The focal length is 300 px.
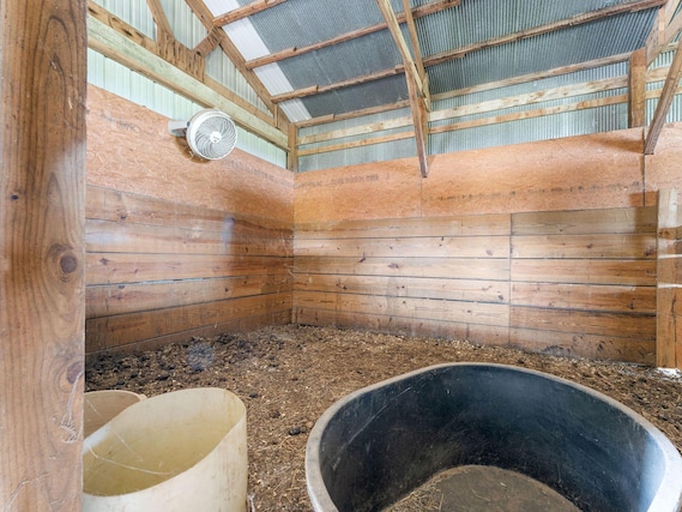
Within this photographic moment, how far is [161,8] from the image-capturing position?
2218 millimetres

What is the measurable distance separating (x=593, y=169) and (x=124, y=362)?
132 inches

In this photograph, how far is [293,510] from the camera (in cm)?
91

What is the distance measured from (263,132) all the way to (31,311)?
2.92 meters

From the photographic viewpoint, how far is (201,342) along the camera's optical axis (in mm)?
2291

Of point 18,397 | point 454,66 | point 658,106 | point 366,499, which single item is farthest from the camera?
point 454,66

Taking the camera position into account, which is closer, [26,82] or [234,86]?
[26,82]

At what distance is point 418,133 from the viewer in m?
2.35

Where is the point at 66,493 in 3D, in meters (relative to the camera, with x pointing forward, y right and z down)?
(0.51, -0.44, 0.38)

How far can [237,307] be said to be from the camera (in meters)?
2.69

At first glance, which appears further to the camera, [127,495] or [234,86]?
[234,86]

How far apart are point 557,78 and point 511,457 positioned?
2738mm

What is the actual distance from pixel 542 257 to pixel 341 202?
5.97 feet

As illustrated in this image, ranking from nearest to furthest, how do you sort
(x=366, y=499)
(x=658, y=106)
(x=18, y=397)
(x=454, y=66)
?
(x=18, y=397) → (x=366, y=499) → (x=658, y=106) → (x=454, y=66)

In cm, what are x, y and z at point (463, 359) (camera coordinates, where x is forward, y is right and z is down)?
(211, 87, 73)

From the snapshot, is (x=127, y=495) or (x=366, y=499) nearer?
(x=127, y=495)

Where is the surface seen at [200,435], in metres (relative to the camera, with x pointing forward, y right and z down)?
(0.92, -0.41, 0.53)

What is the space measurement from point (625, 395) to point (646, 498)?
980 mm

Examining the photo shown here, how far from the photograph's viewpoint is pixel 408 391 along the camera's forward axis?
1.17 metres

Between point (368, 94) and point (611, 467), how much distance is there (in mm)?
3081

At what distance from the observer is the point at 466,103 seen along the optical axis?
2687mm

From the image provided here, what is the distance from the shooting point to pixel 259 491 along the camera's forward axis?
0.99 m

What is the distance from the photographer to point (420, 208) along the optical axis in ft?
8.85
